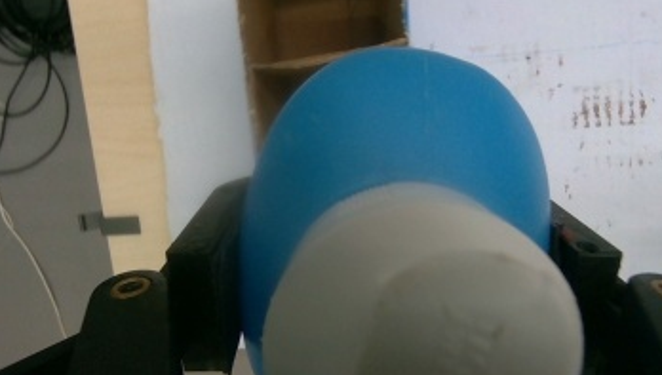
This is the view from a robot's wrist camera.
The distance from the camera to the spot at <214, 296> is 7.4 centimetres.
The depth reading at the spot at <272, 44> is 36.1 centimetres.
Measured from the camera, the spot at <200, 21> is 40.8 centimetres away.
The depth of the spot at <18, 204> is 113.9 centimetres.
